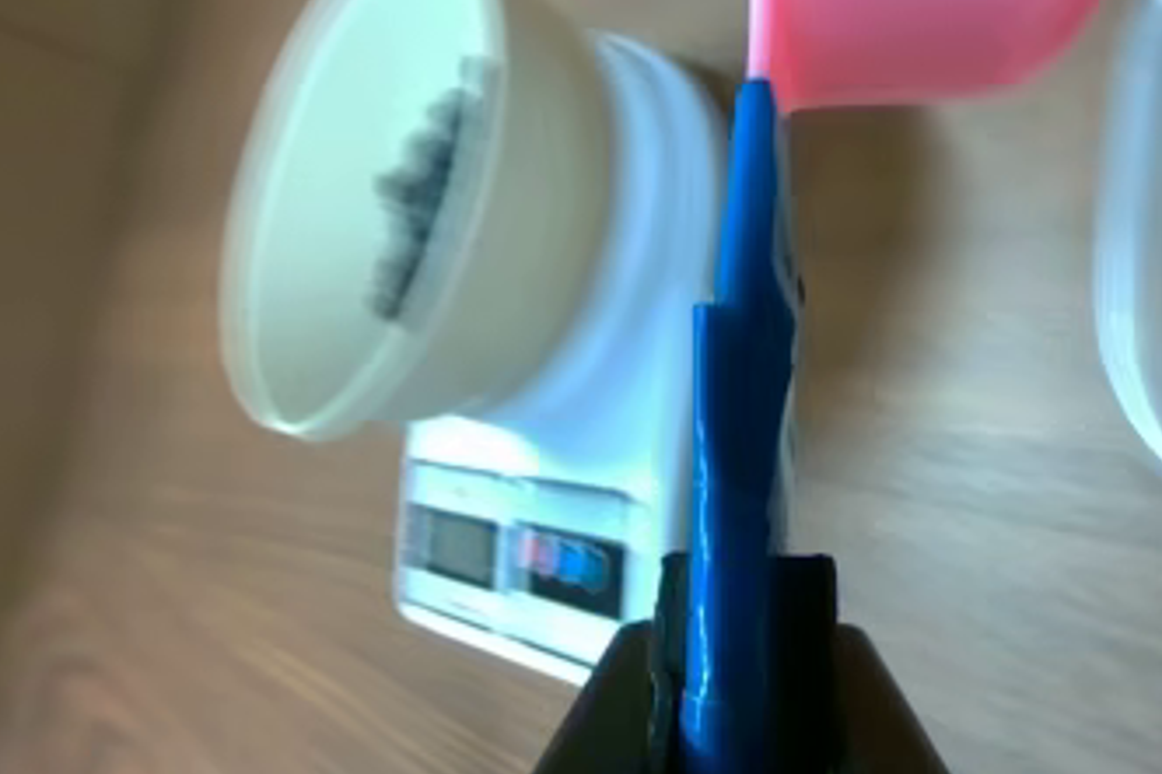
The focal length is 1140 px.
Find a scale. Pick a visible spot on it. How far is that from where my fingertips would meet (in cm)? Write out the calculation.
Where the fingertips would meet: at (748, 681), depth ≈ 9.5 cm
Scale: at (547, 474), depth ≈ 38.1 cm
Forward = object depth − fingertip depth = 38.1 − 9.5 = 28.6 cm
Right of the fingertips ≈ -6.8 cm
Down from the fingertips ≈ 3.6 cm
Straight-line distance = √(forward² + right² + down²) = √(28.6² + (-6.8)² + 3.6²) = 29.6 cm
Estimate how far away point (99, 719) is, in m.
0.716
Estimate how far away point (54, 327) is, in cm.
95.5
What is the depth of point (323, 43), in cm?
41.0
